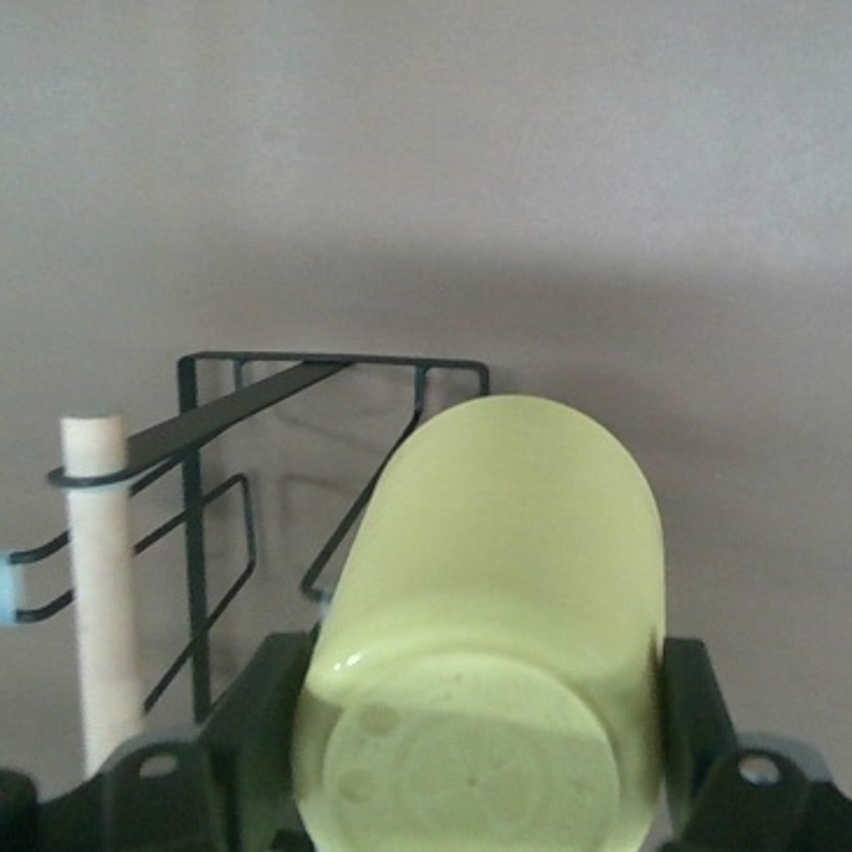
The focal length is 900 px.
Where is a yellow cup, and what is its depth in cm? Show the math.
Location: (476, 757)
Opposite edges: (314, 649), (656, 655)
Size in pixels = √((656 − 314)² + (655 − 649)²) = 342 px
Actual size ≈ 5.2 cm
Depth = focal length × actual size / size in pixels = 900 × 5.2 / 342 = 13.7 cm
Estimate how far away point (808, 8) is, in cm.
33.8
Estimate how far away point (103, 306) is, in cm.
38.5
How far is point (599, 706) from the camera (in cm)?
12.6
